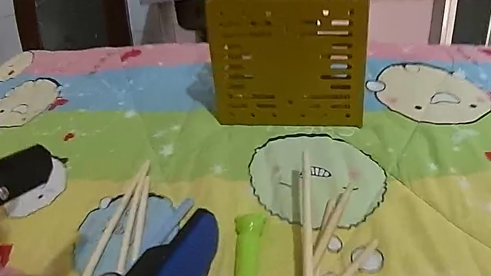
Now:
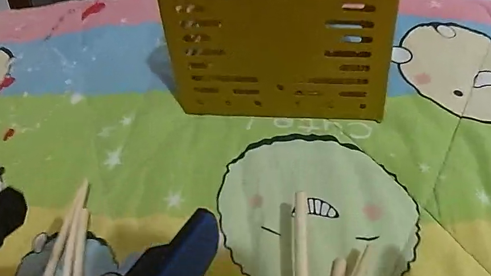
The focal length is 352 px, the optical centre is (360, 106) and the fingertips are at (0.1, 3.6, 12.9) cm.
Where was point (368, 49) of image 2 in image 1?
[349, 74]
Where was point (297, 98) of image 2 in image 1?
[302, 111]
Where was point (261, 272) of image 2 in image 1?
[279, 207]
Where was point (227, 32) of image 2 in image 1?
[255, 63]
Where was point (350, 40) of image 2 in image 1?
[337, 67]
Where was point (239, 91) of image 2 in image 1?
[261, 106]
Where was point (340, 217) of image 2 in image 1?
[332, 176]
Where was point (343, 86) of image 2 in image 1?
[333, 100]
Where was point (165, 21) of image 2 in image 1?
[213, 55]
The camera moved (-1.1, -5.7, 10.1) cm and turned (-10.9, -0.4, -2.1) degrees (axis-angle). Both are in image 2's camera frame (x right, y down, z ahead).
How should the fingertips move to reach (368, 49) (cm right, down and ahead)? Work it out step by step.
In image 1: (349, 74)
Lens distortion: small
Corrected for the turn = (349, 74) rotated by (10.9, 0.4, 2.1) degrees = (354, 4)
Shift in y = 4 - 49 = -45 px
Pixels from centre = 4 - 106 = -102 px
Depth = (focal length * move down - pixels from centre * move ahead) / shift = (352 * (-5.7) - (-102) * 10.1) / (-45) = (-2006.4 - (-1030.2)) / (-45) = -976.2 / (-45) = 21.7 cm
Right of the camera = (x - centre x) * depth / focal length = (368 - 360) * 21.7 / 352 = 0.5 cm
Down from the camera = (y - centre y) * depth / focal length = (49 - 106) * 21.7 / 352 = -3.5 cm
From the fingertips = (right, down, depth) - fingertips = (0.5, -3.5, 21.7) - (0.1, 3.6, 12.9) = (0.4, -7.1, 8.8) cm
Is that point where the fingertips would close? no
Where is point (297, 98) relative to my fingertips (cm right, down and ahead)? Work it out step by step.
In image 1: (302, 111)
Lens distortion: small
Corrected for the turn = (302, 111) rotated by (10.9, 0.4, 2.1) degrees = (305, 41)
Shift in y = 41 - 98 = -57 px
Pixels from centre = 41 - 106 = -65 px
Depth = (focal length * move down - pixels from centre * move ahead) / shift = (352 * (-5.7) - (-65) * 10.1) / (-57) = (-2006.4 - (-656.5)) / (-57) = -1349.9 / (-57) = 23.7 cm
Right of the camera = (x - centre x) * depth / focal length = (297 - 360) * 23.7 / 352 = -4.2 cm
Down from the camera = (y - centre y) * depth / focal length = (98 - 106) * 23.7 / 352 = -0.5 cm
From the fingertips = (right, down, depth) - fingertips = (-4.2, -0.5, 23.7) - (0.1, 3.6, 12.9) = (-4.3, -4.1, 10.8) cm
Is that point where the fingertips would close? no
